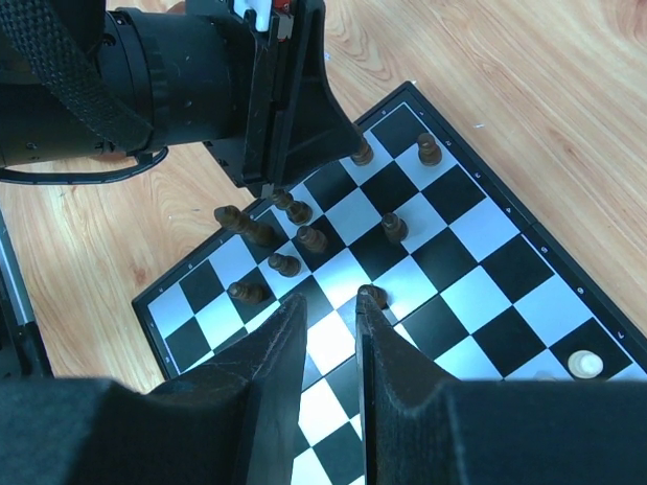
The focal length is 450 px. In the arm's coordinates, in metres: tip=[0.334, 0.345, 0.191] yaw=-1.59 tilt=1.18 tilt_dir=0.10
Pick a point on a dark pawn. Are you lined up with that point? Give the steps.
Dark pawn: at (282, 263)
Where the gripper would land, going straight down: (407, 347)
Offset right in the picture ≈ -0.077 m
Offset up in the picture ≈ 0.055 m
Picture right, in the arm's axes = (cos(yaw), sin(yaw)) = (cos(-1.59), sin(-1.59)) = (-0.019, -1.000)
Picture up, in the arm's axes = (-sin(yaw), cos(yaw)) = (1.000, -0.019)
Move = offset right · picture right + offset up · picture up = -0.077 · (-0.019, -1.000) + 0.055 · (1.000, -0.019) = (0.056, 0.076) m
Target = tip + move = (0.334, 0.345) + (0.056, 0.076) = (0.390, 0.421) m
Length of the move = √(0.056² + 0.076²) = 0.094 m
Lined up (within 0.02 m)? 0.094 ≥ 0.02, so no
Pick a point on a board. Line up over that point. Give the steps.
Board: at (498, 307)
Where the gripper would land, going straight down: (407, 347)
Offset right in the picture ≈ 0.060 m
Offset up in the picture ≈ 0.022 m
Picture right, in the arm's axes = (cos(yaw), sin(yaw)) = (cos(-1.59), sin(-1.59)) = (-0.019, -1.000)
Picture up, in the arm's axes = (-sin(yaw), cos(yaw)) = (1.000, -0.019)
Move = offset right · picture right + offset up · picture up = 0.060 · (-0.019, -1.000) + 0.022 · (1.000, -0.019) = (0.021, -0.060) m
Target = tip + move = (0.334, 0.345) + (0.021, -0.060) = (0.355, 0.285) m
Length of the move = √(0.021² + (-0.060)²) = 0.064 m
Lined up before the move (within 0.02 m)? 0.064 ≥ 0.02, so no
